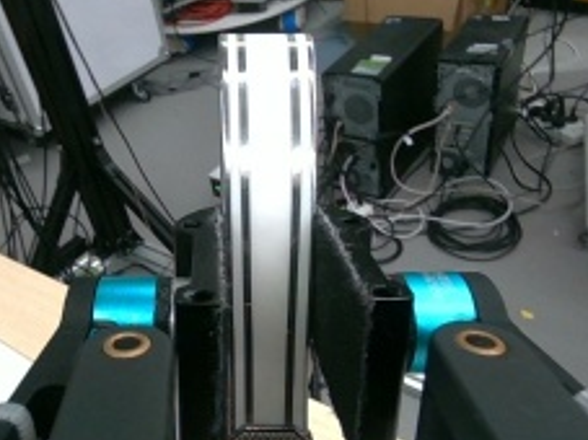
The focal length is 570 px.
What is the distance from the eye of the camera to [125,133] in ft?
6.71

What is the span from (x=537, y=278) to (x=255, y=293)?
4.330 ft

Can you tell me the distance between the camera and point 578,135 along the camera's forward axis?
165.2 cm

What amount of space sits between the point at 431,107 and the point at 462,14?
82.1 centimetres

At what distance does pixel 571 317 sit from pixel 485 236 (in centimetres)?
27.6

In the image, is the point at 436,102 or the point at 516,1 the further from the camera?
the point at 516,1

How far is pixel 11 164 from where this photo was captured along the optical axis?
3.642 feet

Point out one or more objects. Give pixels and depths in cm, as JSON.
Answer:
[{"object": "white striped bar", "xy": [265, 223], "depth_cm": 8.8}]

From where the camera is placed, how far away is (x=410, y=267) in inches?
53.99

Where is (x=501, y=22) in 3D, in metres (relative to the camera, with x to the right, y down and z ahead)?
(0.534, -0.520, 1.586)

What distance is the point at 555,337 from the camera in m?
1.17

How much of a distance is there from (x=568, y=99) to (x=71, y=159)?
142.3cm

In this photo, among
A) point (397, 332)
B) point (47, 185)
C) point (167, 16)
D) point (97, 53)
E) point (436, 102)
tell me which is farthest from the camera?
point (167, 16)

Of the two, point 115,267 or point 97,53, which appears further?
point 97,53

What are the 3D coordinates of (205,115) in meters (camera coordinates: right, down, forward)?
(-0.332, -0.389, 2.078)

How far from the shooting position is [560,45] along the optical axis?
2.16 meters

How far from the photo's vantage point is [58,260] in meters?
1.37

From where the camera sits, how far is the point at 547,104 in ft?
5.80
